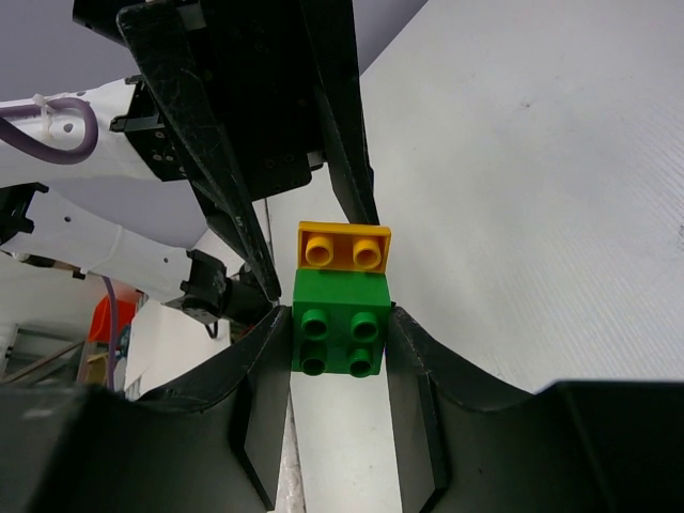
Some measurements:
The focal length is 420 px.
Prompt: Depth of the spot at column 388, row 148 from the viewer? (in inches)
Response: 21.9in

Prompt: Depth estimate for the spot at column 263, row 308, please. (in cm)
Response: 64.7cm

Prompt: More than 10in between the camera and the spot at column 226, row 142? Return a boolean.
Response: false

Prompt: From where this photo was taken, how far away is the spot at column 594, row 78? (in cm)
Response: 37.3cm

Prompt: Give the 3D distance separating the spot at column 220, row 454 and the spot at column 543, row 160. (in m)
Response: 0.398m

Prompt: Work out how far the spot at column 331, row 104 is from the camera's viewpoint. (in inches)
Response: 6.7in

